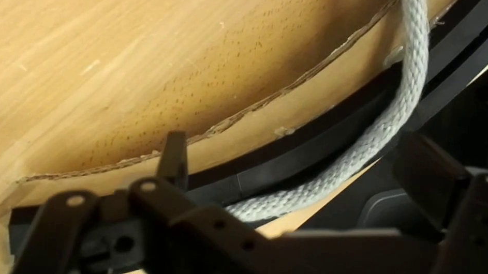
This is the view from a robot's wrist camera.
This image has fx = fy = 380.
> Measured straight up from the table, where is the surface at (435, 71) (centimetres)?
7.2 cm
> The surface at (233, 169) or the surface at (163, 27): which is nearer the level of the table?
the surface at (163, 27)
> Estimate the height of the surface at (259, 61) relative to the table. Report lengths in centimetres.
0.0 cm
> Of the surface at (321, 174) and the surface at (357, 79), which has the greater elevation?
the surface at (321, 174)
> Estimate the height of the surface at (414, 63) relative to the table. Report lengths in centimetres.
8.3 cm
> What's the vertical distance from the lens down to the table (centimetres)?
29.4 cm
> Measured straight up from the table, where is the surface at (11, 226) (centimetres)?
6.5 cm
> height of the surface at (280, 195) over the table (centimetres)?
7.6 cm
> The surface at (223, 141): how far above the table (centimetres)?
5.0 cm
